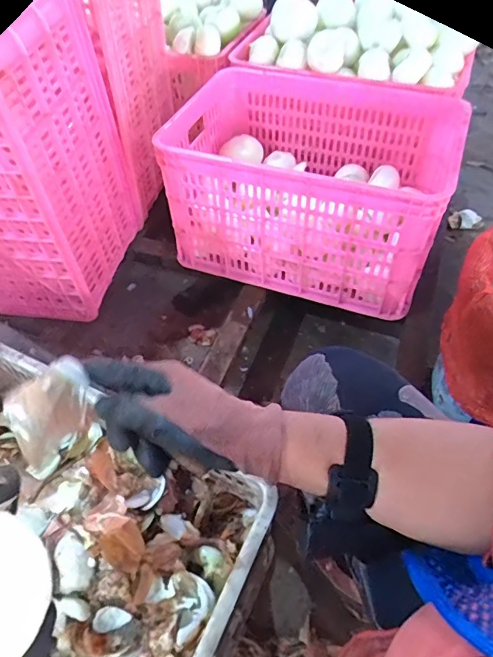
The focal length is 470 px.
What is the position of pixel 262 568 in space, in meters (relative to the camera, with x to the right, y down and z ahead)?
(0.026, 0.385, 0.746)

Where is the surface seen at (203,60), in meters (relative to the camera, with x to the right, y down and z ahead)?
(-0.095, -0.596, 1.034)

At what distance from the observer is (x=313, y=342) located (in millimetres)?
1054

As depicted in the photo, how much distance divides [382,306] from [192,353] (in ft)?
1.374

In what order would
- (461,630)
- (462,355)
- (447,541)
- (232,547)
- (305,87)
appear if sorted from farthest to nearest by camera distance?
1. (305,87)
2. (462,355)
3. (232,547)
4. (447,541)
5. (461,630)

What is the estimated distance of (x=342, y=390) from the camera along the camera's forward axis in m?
0.420

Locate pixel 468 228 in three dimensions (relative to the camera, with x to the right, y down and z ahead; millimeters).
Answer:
(751, -339, 1574)

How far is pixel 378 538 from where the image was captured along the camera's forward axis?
1.203 ft

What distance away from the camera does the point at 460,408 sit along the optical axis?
743 millimetres

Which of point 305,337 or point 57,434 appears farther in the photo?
point 305,337

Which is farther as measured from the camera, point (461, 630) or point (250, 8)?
point (250, 8)

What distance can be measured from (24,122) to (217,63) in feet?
1.796

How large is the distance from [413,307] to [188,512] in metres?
0.642

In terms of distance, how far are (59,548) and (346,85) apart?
37.52 inches

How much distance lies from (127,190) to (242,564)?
767mm

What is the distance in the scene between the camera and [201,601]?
0.511 meters

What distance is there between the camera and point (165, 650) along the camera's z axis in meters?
0.474

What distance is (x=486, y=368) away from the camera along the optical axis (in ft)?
2.118

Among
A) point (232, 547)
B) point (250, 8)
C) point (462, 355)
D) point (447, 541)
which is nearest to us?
point (447, 541)

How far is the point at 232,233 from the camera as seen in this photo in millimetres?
921

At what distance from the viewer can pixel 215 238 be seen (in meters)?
0.947

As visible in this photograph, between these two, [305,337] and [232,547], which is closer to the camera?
[232,547]

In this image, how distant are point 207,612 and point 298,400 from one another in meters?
0.262
